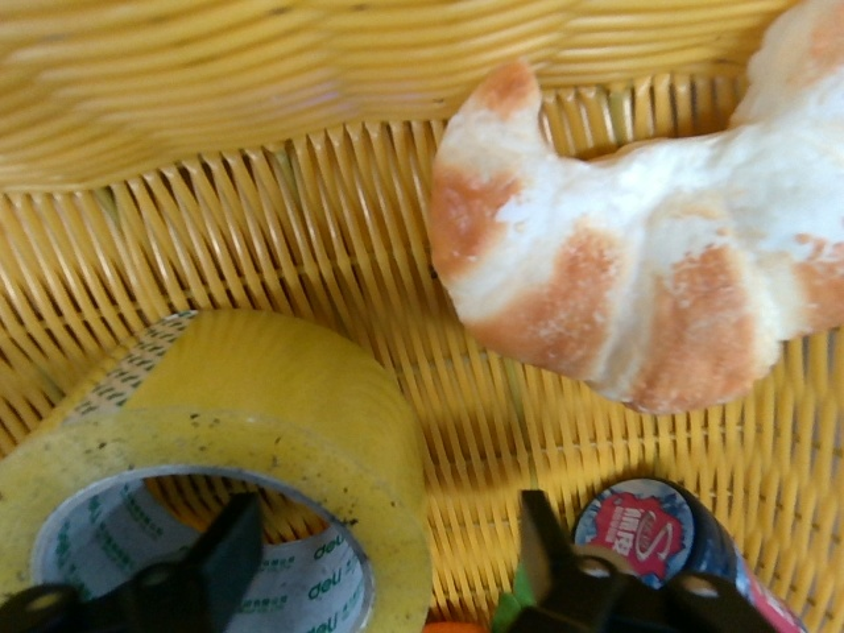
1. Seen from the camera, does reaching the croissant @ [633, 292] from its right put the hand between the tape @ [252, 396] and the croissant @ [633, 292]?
no
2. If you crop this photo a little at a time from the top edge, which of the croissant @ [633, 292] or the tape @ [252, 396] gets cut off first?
the croissant
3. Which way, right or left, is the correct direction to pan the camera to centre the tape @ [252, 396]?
left
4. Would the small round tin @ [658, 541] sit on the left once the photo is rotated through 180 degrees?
yes
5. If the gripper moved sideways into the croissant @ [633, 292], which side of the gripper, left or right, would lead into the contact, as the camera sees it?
right
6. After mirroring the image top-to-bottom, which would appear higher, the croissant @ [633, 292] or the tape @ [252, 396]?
the tape
